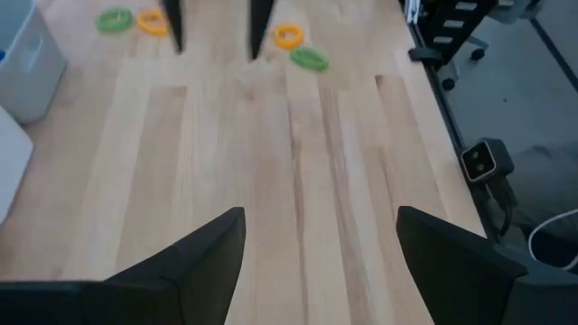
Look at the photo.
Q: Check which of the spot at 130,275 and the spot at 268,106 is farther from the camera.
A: the spot at 268,106
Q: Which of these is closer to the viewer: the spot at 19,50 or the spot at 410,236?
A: the spot at 410,236
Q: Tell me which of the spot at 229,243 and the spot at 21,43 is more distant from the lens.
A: the spot at 21,43
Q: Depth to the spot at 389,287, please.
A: 30.9 cm
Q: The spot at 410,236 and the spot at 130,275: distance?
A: 8.0 cm
